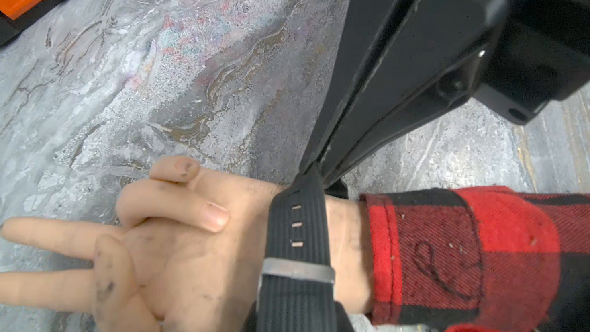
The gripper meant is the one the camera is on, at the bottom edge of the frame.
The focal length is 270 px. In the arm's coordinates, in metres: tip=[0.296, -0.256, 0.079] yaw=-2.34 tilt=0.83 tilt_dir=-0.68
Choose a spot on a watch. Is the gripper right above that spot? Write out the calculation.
Watch: pixel (296, 238)
Spot straight below the gripper: (300, 318)
Offset right in the image ≈ 0.000 m
Offset up in the image ≈ 0.024 m
Image right, in the arm's axes = (cos(yaw), sin(yaw)) = (cos(-2.34), sin(-2.34)) = (-0.696, -0.718)
Image up, in the arm's axes = (-sin(yaw), cos(yaw)) = (0.718, -0.696)
Move = offset right × image right + offset up × image up = 0.000 × (-0.696, -0.718) + 0.024 × (0.718, -0.696) = (0.017, -0.017) m
Target = tip + move = (0.296, -0.256) + (0.017, -0.017) = (0.313, -0.273) m
Length of the move = √(0.017² + (-0.017)²) = 0.024 m
Lined up (within 0.02 m)? 0.024 ≥ 0.02, so no
